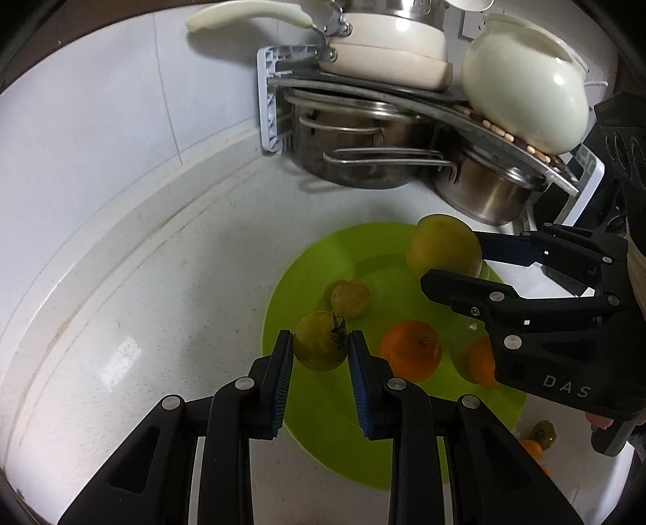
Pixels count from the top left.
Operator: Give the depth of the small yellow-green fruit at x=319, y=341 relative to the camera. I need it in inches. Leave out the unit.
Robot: 4.2
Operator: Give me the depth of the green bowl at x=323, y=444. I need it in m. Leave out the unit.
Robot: 0.120
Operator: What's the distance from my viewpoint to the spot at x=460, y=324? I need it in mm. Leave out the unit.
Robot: 183
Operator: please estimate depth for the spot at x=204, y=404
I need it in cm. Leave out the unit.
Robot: 6.8
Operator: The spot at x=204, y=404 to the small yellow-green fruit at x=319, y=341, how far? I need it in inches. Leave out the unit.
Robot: 2.2
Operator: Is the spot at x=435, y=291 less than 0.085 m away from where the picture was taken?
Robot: no
